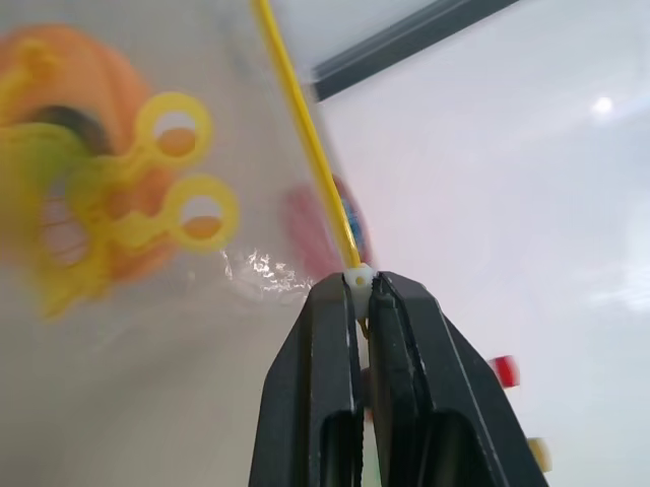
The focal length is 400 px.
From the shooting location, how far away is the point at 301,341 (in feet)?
0.23

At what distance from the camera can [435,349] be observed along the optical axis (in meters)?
0.07

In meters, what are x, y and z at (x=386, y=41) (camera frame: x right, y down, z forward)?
(0.128, -0.392, 0.761)

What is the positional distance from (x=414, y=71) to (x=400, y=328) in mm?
771

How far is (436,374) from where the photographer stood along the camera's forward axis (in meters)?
0.06

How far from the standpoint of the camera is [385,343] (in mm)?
71

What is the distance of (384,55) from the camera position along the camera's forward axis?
767 millimetres

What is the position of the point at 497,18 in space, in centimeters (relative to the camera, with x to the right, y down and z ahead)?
(31.1, -39.7, 69.1)

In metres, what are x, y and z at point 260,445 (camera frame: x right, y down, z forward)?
(-0.009, 0.030, 0.058)

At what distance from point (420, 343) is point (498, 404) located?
1.4 cm

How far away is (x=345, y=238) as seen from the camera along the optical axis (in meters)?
0.10

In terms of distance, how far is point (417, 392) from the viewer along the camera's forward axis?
6.3 cm

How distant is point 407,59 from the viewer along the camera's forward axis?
739mm

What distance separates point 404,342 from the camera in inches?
2.80

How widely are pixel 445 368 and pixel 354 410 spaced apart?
0.053 feet
